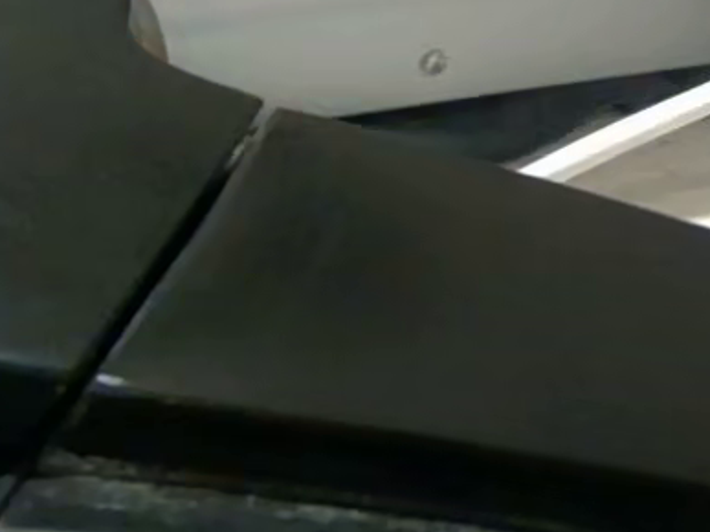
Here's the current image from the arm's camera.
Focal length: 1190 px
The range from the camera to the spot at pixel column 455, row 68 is 385 millimetres.
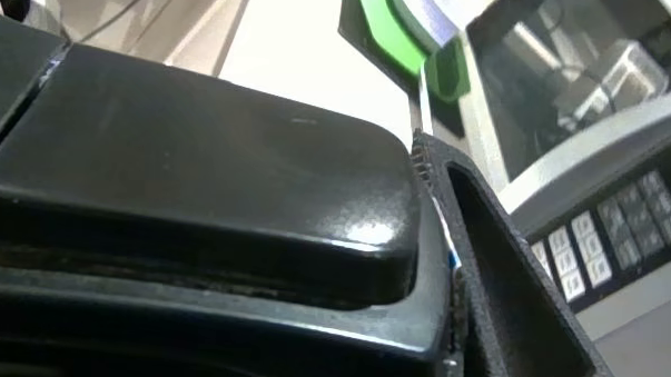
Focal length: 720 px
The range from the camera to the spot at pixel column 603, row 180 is 526 millimetres.
